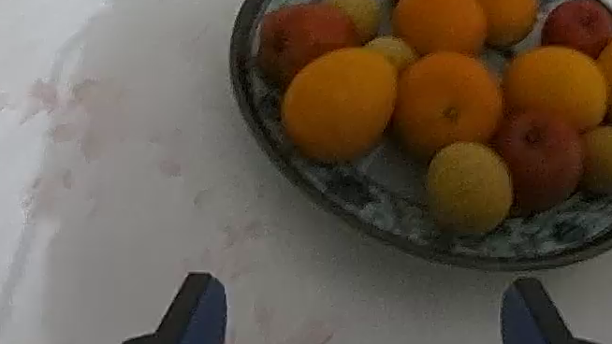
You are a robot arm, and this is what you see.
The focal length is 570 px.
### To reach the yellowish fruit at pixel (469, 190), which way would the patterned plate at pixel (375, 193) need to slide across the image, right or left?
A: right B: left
A

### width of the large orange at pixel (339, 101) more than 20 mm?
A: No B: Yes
B

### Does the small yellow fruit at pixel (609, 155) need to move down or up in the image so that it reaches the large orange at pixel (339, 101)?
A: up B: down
A

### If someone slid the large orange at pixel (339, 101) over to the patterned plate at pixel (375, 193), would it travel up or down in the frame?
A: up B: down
B

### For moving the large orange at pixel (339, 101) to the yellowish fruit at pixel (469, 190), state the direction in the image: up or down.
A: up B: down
B

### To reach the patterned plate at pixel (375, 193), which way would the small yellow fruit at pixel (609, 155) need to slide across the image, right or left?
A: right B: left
B

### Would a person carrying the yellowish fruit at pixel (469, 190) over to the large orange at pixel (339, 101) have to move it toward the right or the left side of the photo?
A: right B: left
B

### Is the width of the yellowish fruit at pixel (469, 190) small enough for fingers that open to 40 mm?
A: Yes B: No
A

